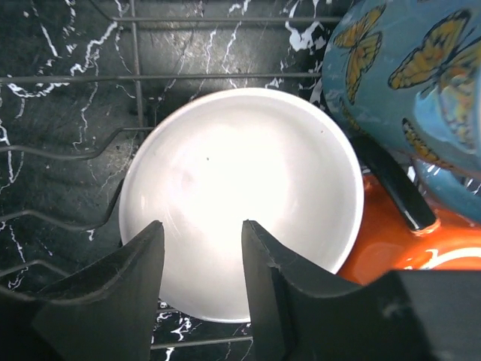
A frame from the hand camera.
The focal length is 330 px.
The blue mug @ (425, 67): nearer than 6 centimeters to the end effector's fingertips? no
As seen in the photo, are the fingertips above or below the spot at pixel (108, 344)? above
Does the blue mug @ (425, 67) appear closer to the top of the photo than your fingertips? yes
